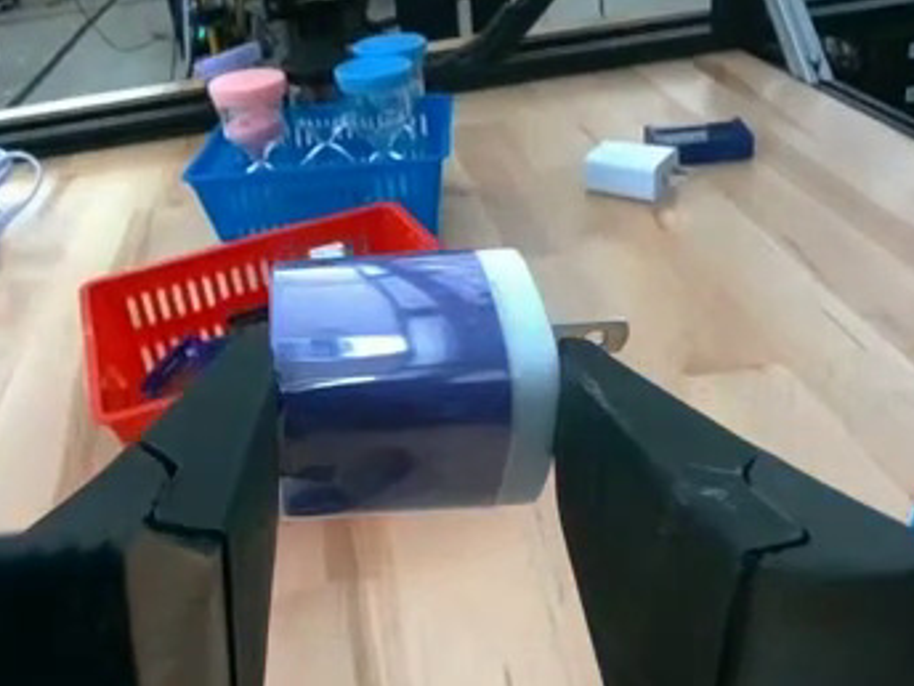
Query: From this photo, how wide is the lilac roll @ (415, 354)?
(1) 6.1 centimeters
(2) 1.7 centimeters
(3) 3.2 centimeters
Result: 3
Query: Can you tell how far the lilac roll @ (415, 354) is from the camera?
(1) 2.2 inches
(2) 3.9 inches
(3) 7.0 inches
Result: 2
